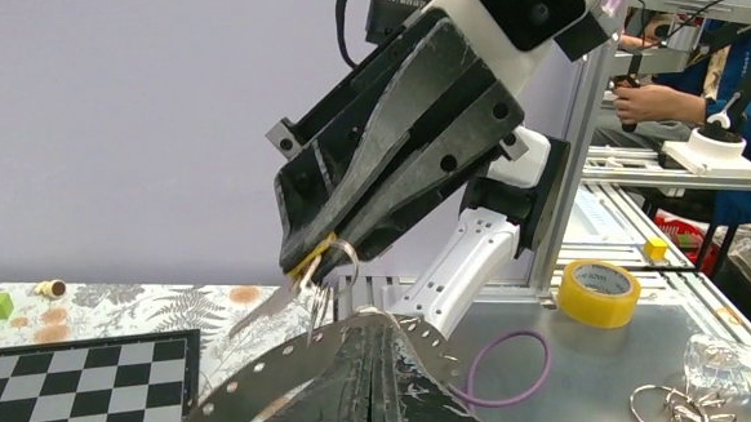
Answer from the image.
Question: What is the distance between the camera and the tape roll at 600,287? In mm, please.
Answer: ~794 millimeters

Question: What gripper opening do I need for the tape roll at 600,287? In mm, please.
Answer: ~102 millimeters

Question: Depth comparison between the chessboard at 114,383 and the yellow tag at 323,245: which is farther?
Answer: the chessboard

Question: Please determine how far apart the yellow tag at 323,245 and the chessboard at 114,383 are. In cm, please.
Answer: ~50.0 centimeters

